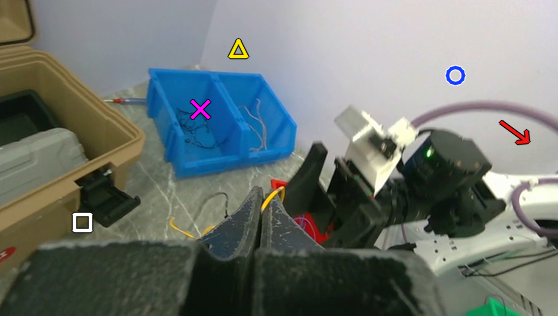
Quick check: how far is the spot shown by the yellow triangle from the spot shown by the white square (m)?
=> 0.602 m
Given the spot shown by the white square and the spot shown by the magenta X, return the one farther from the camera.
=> The spot shown by the magenta X
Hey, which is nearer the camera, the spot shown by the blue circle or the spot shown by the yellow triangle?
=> The spot shown by the blue circle
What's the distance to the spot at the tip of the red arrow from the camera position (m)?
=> 0.628 m
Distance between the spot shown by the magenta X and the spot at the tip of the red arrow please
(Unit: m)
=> 0.768 m
